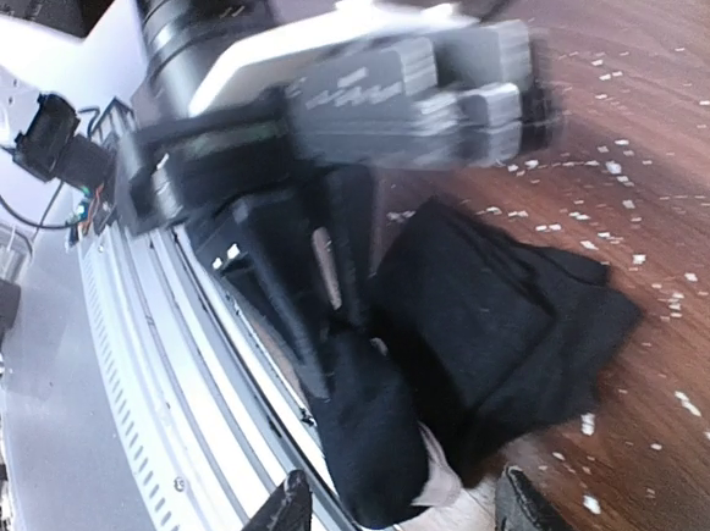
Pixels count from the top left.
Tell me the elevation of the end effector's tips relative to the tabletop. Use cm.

To bring its tips level with the tabletop, the hand must descend 7.4 cm.

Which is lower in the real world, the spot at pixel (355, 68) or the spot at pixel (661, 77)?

The one that's lower is the spot at pixel (661, 77).

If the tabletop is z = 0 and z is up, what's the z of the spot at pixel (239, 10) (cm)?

Measured up from the tabletop, the spot at pixel (239, 10) is at 12.0 cm.

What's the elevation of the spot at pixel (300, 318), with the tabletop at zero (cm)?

Measured up from the tabletop, the spot at pixel (300, 318) is at 6.7 cm.

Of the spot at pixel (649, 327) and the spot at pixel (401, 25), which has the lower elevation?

The one that's lower is the spot at pixel (649, 327).

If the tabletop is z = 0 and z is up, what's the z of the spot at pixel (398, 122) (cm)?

Measured up from the tabletop, the spot at pixel (398, 122) is at 12.2 cm.

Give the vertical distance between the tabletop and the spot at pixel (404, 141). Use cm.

Measured up from the tabletop, the spot at pixel (404, 141) is at 12.0 cm.

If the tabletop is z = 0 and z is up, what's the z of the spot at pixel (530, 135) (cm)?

Measured up from the tabletop, the spot at pixel (530, 135) is at 11.1 cm.

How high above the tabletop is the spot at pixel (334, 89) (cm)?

Measured up from the tabletop, the spot at pixel (334, 89) is at 12.3 cm.

